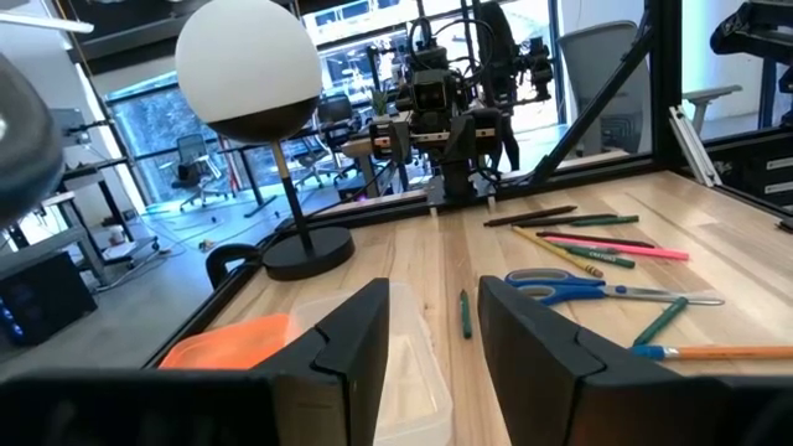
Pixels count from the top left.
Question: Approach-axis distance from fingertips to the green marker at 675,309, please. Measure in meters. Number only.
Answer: 0.214

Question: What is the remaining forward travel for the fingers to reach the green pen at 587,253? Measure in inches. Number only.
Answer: 13.7

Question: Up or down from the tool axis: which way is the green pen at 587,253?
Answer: down

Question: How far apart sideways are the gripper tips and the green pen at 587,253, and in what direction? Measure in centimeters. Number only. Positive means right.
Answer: 21.6

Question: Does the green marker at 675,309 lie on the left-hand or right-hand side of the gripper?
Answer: right

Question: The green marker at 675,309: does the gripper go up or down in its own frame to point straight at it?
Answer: down

